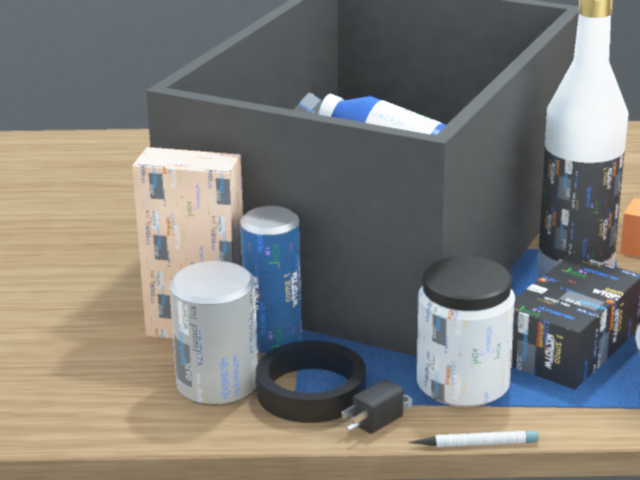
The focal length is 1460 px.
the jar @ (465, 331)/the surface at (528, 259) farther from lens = the surface at (528, 259)
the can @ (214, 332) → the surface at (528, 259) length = 0.41 metres
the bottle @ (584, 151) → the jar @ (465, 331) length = 0.24 metres
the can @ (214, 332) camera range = 1.25 metres
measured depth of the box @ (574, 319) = 1.29 metres
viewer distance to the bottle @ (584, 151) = 1.37 metres
